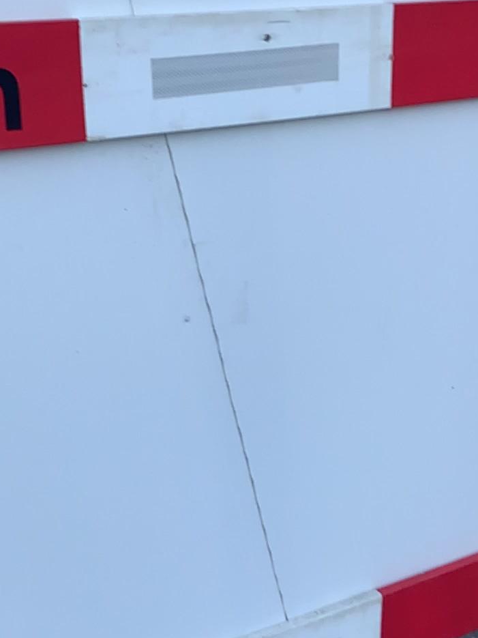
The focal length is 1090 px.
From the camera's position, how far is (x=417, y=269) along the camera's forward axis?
1705 mm

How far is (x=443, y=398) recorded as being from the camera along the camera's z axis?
1814 millimetres

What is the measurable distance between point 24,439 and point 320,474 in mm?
507

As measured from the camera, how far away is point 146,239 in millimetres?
1435

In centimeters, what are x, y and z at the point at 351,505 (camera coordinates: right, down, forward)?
(18, 30, 176)

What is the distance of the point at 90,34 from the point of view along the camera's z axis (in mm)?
1307

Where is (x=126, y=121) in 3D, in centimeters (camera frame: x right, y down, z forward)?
(-14, -25, 136)

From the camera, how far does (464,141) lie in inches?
66.1

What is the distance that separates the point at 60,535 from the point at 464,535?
2.57 ft

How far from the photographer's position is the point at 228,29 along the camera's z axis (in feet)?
4.64

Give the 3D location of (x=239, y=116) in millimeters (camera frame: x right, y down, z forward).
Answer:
(0, -271, 1444)

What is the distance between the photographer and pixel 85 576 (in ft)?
5.01

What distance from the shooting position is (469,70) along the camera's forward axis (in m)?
1.64

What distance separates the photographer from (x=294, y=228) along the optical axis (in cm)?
155
